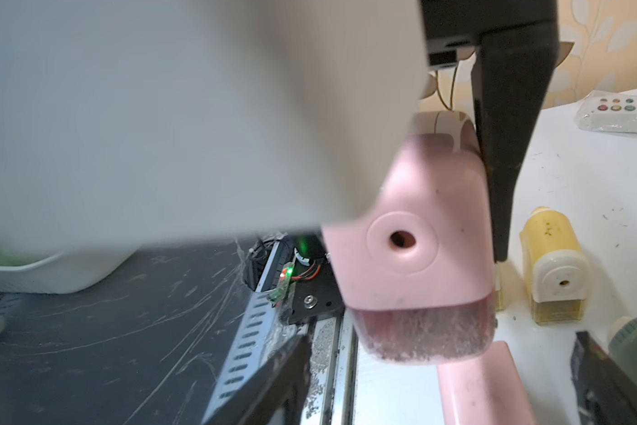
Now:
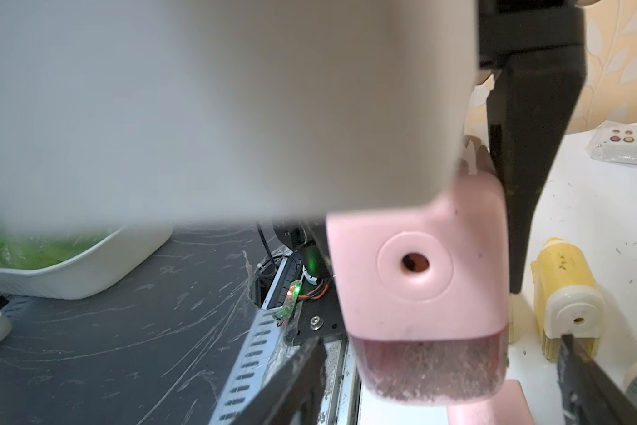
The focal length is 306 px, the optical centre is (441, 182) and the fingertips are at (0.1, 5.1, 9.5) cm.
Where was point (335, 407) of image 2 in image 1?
[332, 379]
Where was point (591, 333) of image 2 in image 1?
[577, 295]
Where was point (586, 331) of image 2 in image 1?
[572, 293]
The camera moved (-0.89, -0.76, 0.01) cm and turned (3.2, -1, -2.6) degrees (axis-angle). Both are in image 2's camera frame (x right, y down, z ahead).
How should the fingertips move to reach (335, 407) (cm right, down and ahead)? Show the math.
Match in image 1: (332, 379)
Lens distortion: small, but non-square pixels can throw off triangulation
Depth by eye: about 28.1 cm
Right of the camera: about -9.8 cm
Down from the camera: about 19.3 cm
Offset = (right, down, depth) - fingertips = (-9.8, 19.3, 28.1) - (0.1, 5.1, 9.5) = (-9.9, 14.2, 18.6) cm
Is that point where the fingertips would close? no
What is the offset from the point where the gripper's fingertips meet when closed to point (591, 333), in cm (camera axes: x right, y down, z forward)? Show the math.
Match in image 1: (577, 295)
Lens distortion: small, but non-square pixels can throw off triangulation
Depth by eye: about 25.7 cm
Right of the camera: about 12.6 cm
Down from the camera: about 11.8 cm
Offset = (right, down, depth) - fingertips = (12.6, 11.8, 25.7) - (0.1, 5.1, 9.5) = (12.5, 6.7, 16.2) cm
Is that point where the fingertips would close? no
